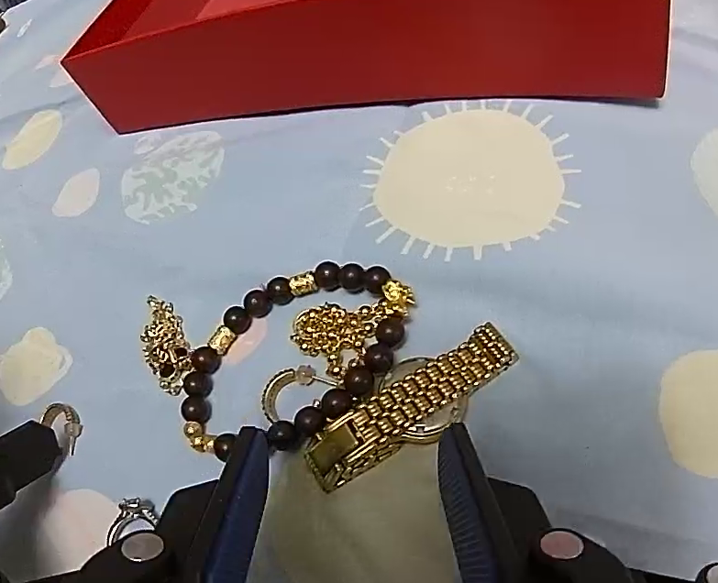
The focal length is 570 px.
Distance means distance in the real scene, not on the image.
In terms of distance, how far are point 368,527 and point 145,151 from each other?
0.19 m

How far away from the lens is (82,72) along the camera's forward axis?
214mm

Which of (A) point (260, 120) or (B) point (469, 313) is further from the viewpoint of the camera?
(A) point (260, 120)

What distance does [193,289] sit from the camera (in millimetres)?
184

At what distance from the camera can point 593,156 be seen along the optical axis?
0.541 ft

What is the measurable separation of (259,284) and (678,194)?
13.4cm

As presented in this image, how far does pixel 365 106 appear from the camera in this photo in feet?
0.67

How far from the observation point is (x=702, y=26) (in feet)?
0.58

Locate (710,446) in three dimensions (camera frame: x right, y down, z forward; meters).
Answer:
(0.084, 0.037, 0.113)

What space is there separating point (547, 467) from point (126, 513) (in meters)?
0.12

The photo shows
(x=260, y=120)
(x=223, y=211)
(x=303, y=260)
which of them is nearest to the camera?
(x=303, y=260)

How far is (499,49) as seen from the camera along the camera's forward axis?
165mm

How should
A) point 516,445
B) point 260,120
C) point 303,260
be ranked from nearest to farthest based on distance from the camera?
point 516,445 → point 303,260 → point 260,120

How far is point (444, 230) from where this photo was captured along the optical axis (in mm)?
166

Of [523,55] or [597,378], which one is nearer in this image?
[597,378]

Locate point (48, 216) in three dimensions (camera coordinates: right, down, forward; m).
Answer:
(-0.146, -0.035, 0.235)

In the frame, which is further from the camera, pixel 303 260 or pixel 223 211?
pixel 223 211

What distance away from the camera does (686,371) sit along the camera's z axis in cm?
12.4

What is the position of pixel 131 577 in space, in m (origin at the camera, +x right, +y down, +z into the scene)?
(-0.033, 0.041, 0.069)

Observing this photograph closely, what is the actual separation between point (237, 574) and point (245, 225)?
129 mm

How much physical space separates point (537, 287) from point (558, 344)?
0.058 ft

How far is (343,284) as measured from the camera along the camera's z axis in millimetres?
165

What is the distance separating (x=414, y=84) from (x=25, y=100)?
0.28 meters
